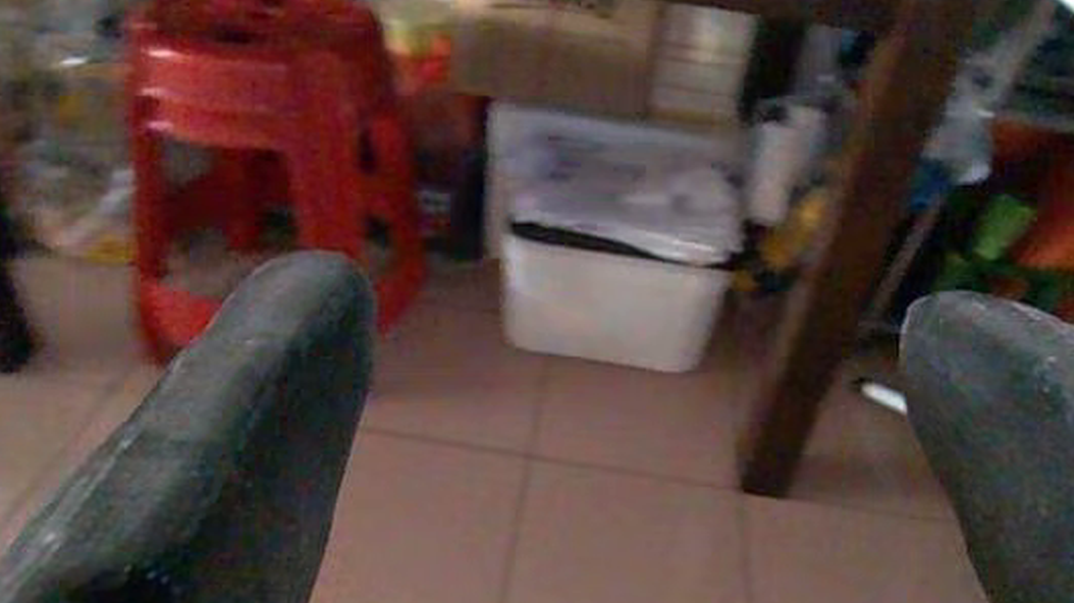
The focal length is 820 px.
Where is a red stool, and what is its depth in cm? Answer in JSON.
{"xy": [261, 74], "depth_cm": 90.2}
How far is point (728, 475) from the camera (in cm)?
110.3
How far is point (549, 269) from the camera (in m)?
1.148
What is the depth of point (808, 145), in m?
1.192
